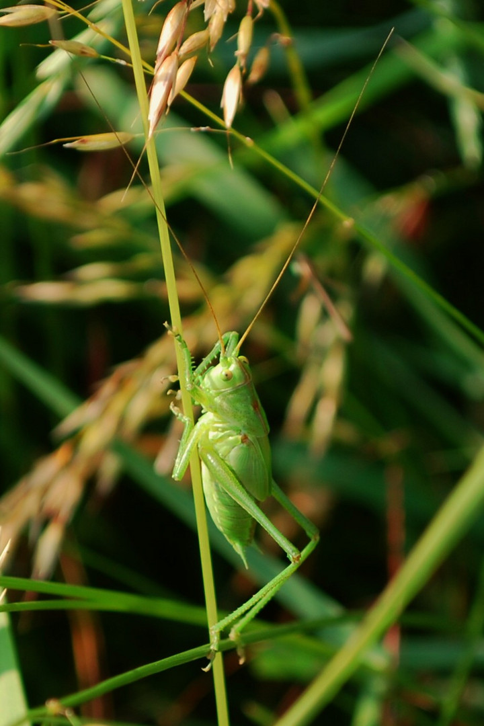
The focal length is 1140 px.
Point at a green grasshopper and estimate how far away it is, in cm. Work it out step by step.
Location: (239, 448)
Opposite edges: (213, 653), (392, 30)
Size in the image = √((392 − 213)² + (653 − 30)²) = 648 px
Real size ≈ 9.0 cm
Depth = focal length × real size ÷ size in the image = 1140 × 9.0 ÷ 648 = 15.8 cm
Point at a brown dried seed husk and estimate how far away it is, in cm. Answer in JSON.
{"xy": [162, 90], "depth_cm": 12.6}
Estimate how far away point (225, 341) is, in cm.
16.1
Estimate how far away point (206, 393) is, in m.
0.159
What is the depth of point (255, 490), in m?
0.160
